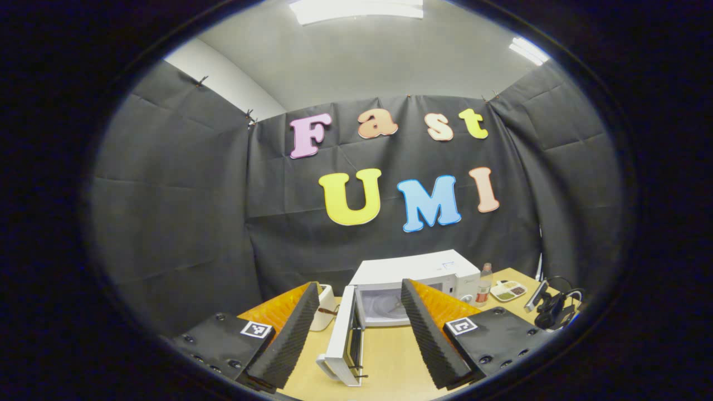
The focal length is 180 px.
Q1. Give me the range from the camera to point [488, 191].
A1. 90.9 cm

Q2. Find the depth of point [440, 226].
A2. 93.0 cm

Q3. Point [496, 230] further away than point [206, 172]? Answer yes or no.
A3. Yes

